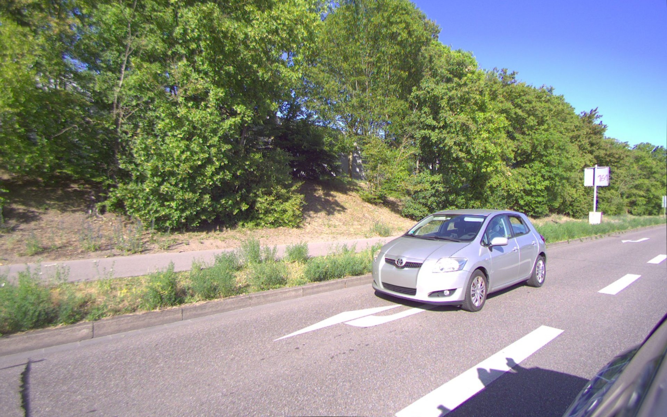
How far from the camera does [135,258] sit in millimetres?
7469

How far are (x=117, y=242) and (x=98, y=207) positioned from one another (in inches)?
80.4

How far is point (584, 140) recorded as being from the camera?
109 feet

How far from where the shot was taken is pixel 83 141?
897 centimetres

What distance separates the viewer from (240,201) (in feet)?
35.3

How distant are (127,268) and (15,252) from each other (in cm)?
257

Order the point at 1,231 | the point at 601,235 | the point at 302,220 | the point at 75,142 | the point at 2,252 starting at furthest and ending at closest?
the point at 601,235
the point at 302,220
the point at 75,142
the point at 1,231
the point at 2,252

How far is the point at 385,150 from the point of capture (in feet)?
60.9

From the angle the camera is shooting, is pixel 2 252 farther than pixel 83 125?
No

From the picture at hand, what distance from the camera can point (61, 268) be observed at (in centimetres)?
633

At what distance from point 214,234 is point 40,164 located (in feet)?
15.2

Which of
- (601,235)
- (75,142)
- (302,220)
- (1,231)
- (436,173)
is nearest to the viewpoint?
(1,231)

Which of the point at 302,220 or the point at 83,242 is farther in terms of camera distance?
the point at 302,220

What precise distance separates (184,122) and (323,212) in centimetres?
688

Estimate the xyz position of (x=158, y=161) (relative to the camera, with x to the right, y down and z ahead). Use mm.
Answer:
(-4259, -1037, 8635)

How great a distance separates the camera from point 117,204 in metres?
10.1

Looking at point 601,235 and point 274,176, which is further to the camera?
point 601,235

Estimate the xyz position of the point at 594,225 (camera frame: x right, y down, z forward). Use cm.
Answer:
(1425, 108, 1852)

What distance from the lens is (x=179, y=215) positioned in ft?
31.0

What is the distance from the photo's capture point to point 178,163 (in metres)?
9.17

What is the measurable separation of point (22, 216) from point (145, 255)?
3397 millimetres

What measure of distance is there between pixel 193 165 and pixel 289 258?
3.80 meters

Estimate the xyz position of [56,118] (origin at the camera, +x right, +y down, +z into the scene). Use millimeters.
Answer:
(-6877, -2084, 8697)
